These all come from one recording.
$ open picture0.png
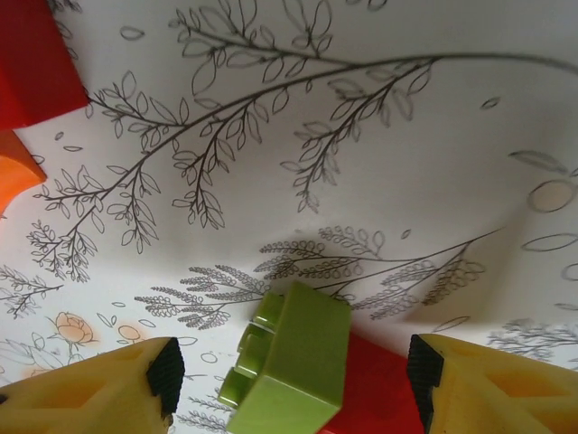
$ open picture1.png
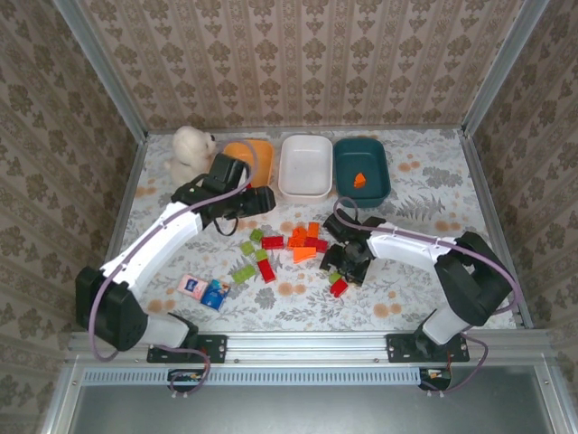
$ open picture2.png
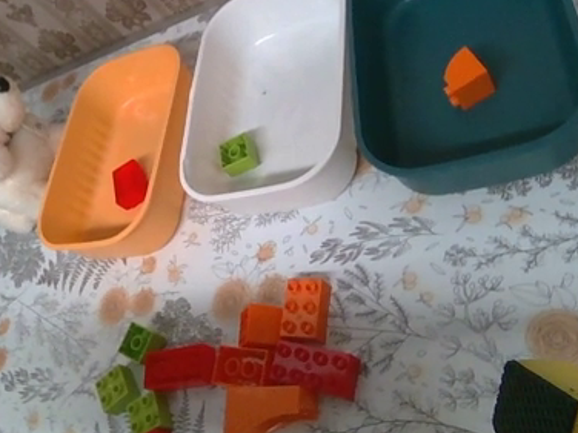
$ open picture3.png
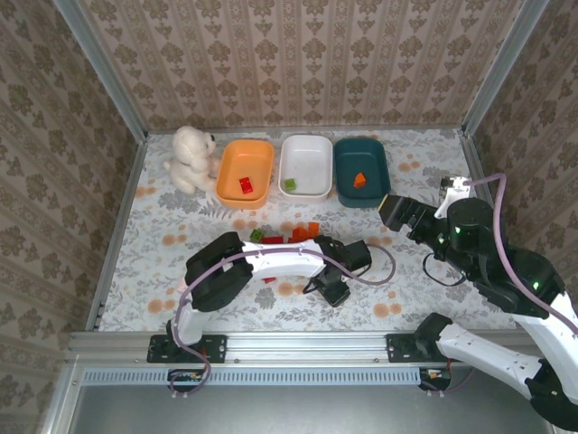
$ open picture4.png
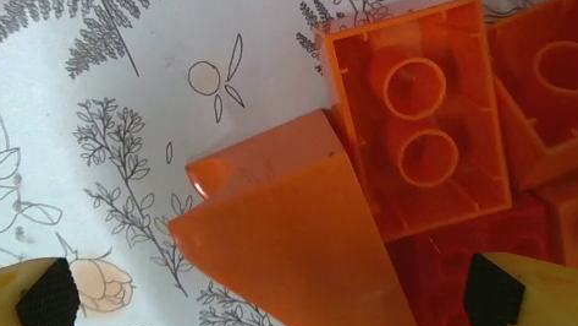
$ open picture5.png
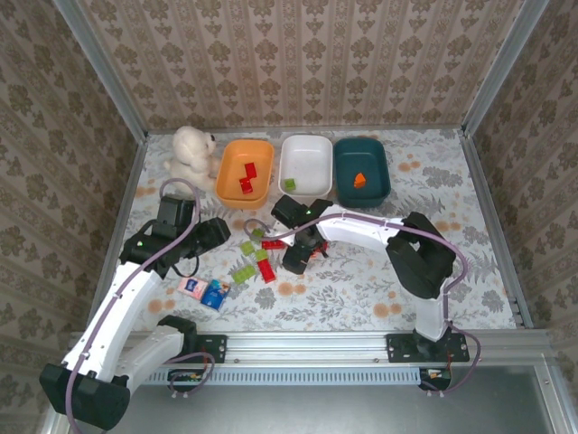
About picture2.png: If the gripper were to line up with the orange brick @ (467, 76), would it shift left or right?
right
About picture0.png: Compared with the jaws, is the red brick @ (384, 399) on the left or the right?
right
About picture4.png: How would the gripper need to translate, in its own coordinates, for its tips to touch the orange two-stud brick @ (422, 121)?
3.2 centimeters right, 2.4 centimeters up, 2.0 centimeters forward
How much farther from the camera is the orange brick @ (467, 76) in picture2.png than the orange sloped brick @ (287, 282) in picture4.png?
37.3 centimeters
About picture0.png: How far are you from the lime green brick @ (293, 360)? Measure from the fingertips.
1.1 centimeters
